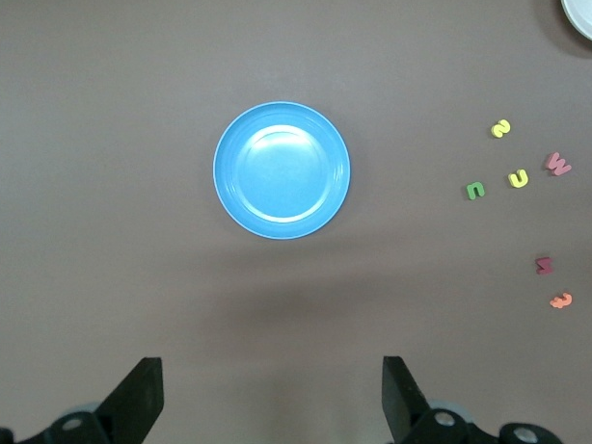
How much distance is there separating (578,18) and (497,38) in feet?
0.34

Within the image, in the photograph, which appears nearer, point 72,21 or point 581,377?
point 72,21

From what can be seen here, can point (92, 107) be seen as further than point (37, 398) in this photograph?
No

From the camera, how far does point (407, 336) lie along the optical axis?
1.988ft

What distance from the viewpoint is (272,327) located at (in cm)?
60.3

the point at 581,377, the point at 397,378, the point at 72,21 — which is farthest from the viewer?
the point at 581,377

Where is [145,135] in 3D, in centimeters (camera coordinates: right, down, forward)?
(-22.4, -12.9, 55.4)

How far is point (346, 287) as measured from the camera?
1.943ft

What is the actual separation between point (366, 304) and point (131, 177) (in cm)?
41.5

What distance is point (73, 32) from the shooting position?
1.743 ft

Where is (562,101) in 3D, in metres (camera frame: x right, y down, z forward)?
(0.393, -0.178, 0.546)

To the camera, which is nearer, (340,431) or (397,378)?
(397,378)

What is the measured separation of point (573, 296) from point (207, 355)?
600 millimetres

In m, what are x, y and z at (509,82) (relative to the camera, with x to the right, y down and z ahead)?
(0.312, -0.204, 0.542)

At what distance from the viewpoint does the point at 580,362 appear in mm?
614

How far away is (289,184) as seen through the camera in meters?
0.56

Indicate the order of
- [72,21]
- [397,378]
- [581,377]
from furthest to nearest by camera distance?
[581,377] > [72,21] > [397,378]

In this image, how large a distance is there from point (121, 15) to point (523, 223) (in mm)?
671

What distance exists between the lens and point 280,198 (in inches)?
22.09

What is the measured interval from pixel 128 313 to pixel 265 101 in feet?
1.31

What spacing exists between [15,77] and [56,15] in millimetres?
107

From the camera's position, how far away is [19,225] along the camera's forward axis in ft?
1.89

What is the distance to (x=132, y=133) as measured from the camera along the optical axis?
554 millimetres
